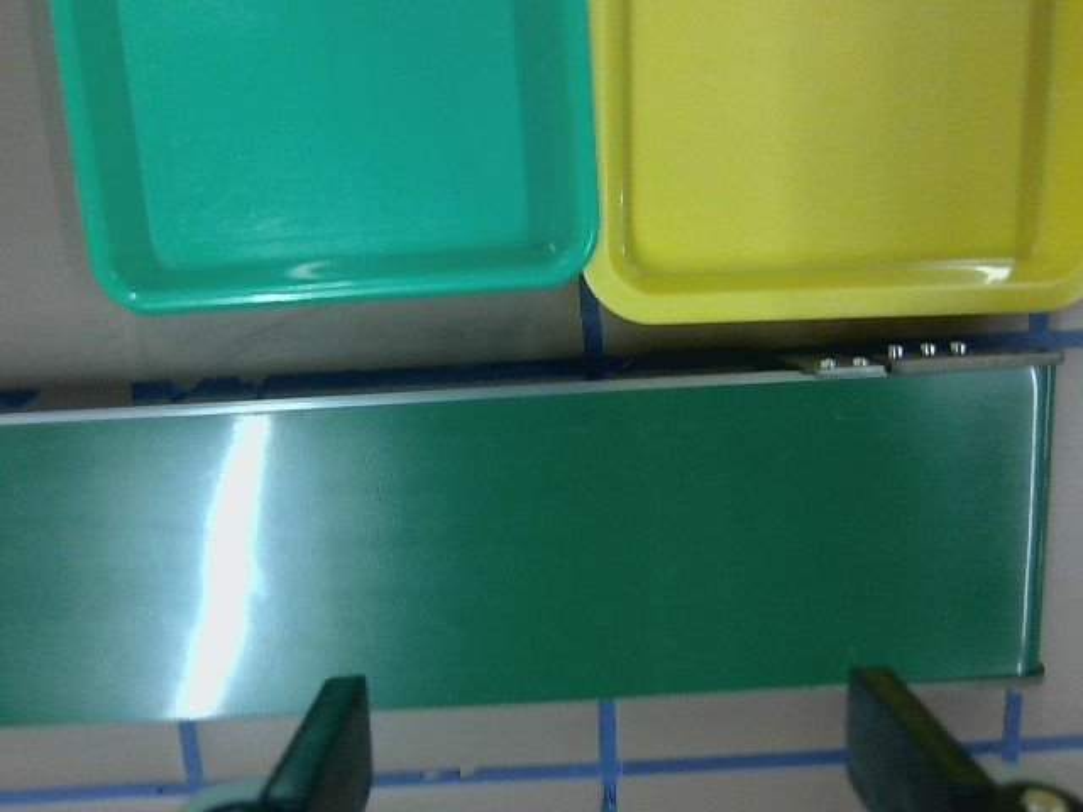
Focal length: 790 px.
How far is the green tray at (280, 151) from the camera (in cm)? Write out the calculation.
True size ≈ 24.6 cm
Opposite edges: (75, 158), (592, 129)
Apparent size = sqrt((592 - 75)^2 + (158 - 129)^2) = 518 px
Distance from the camera = focal length * true size / apparent size = 790 * 24.6 / 518 = 37.5 cm
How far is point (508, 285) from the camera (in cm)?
37.7
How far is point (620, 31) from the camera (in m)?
0.380
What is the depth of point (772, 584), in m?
0.366
